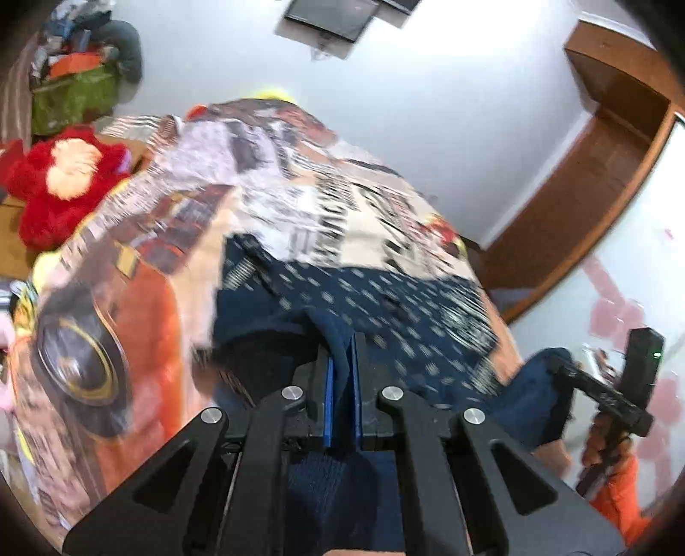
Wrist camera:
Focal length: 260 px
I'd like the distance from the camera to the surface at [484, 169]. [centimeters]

170.3 cm

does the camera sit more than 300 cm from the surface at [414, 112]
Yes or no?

No

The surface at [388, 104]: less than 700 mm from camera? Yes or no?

No

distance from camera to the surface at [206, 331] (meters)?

0.283 m

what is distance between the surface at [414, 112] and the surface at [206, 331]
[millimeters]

1607 mm

